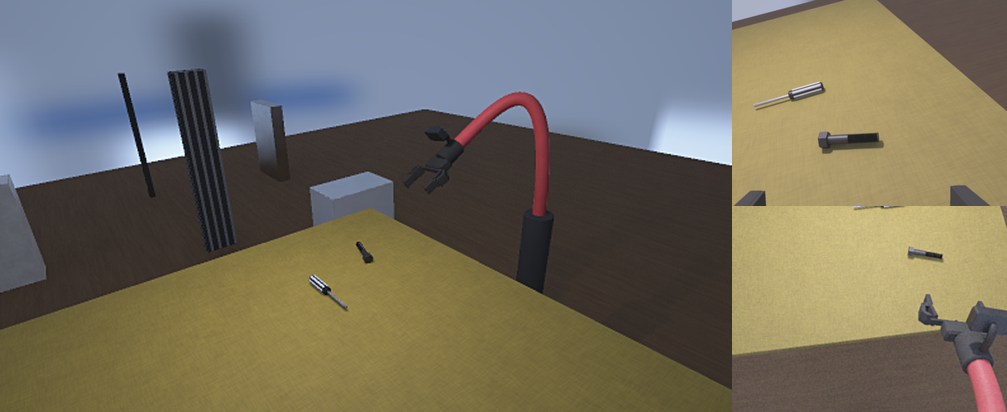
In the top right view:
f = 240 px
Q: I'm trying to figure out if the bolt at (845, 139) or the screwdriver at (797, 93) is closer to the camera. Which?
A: The nearer one is the bolt.
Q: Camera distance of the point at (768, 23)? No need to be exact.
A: Somewhere near 99 centimeters.
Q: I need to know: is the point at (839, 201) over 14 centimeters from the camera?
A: yes
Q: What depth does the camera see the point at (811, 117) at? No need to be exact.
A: Its depth is about 46 centimeters.
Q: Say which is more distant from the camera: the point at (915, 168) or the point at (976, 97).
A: The point at (976, 97) is further.
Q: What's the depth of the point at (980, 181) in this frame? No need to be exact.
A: It's roughly 31 centimeters from the lens.
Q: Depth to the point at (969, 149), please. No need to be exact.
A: It's 35 centimeters away.
